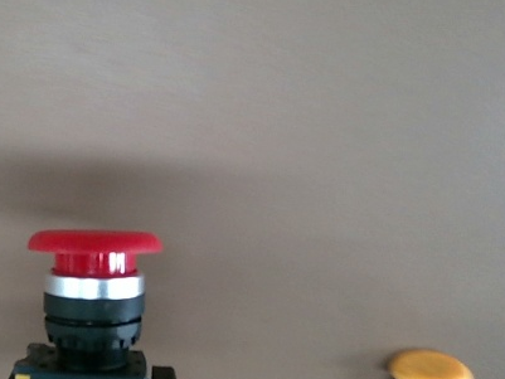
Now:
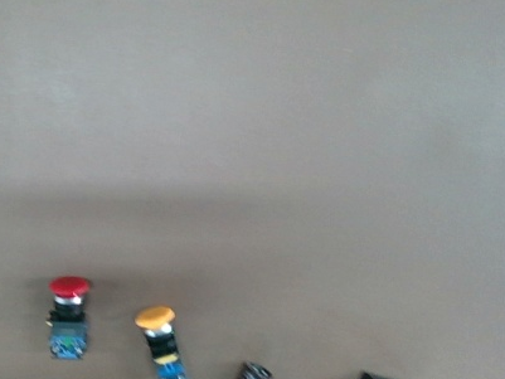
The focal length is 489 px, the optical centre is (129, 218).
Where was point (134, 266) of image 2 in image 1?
[397, 279]
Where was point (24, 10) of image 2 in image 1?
out of view
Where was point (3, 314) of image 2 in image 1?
[157, 342]
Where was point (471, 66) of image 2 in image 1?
out of view
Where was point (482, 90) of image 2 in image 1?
out of view
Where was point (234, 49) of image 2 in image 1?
out of view
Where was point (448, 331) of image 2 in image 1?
out of view
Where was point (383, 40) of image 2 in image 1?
out of view
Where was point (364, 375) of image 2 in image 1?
out of view
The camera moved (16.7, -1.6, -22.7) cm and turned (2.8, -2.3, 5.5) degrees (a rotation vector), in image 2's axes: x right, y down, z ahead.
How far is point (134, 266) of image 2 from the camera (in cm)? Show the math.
Same point in image 1: (397, 279)
Lens distortion: small
Without the rotation = (397, 279) rotated by (-2.8, 2.3, -5.5) degrees = (431, 277)
Shift in x = 431 − 134 = 297 px
Pixels from centre = 431 − 129 = 302 px
Depth = (focal length × move right − pixels from centre × move ahead) ÷ shift = (489 × 16.7 − 302 × (-22.7)) ÷ 297 = (8166.3 − (-6855.4)) ÷ 297 = 15021.7 ÷ 297 = 50.6 cm
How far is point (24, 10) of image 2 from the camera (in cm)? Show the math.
Same point in image 1: out of view, so can't triangulate
Depth ≈ 45.6 cm
